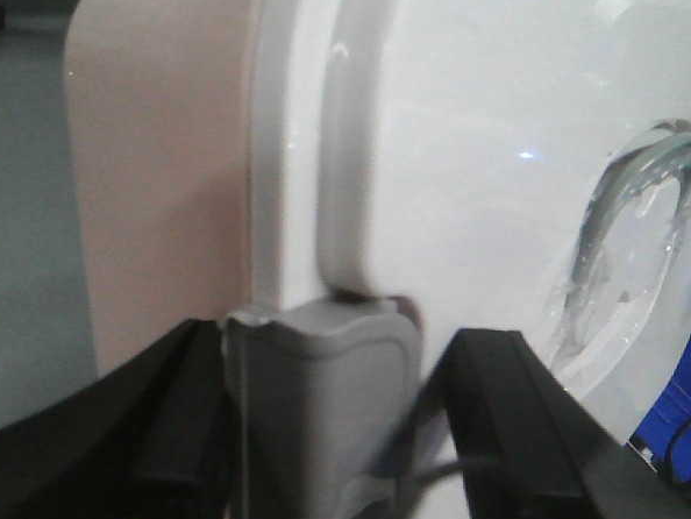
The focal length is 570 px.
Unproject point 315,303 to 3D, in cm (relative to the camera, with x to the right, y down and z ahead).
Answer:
(-0.5, 0.8, 10.2)

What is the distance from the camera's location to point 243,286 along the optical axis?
0.103 meters

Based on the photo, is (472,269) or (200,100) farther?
(472,269)

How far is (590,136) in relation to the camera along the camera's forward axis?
15.0 cm

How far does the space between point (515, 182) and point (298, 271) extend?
0.061 m

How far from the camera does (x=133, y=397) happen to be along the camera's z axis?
0.273 feet

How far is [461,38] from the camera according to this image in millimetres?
97

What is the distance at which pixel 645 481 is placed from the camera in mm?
71

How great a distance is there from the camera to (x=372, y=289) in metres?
0.102

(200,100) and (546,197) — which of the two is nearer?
(200,100)

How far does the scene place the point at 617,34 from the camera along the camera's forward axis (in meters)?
0.137

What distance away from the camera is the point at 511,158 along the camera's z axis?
125 millimetres

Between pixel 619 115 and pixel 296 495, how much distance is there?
5.02 inches

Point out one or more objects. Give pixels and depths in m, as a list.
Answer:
- white bin (472,139): 0.111 m
- grey latch (322,418): 0.097 m

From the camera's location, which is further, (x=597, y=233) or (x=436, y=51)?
(x=597, y=233)

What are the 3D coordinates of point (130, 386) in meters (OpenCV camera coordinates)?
(-0.032, 0.019, 0.087)

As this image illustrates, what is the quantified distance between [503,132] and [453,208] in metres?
0.019
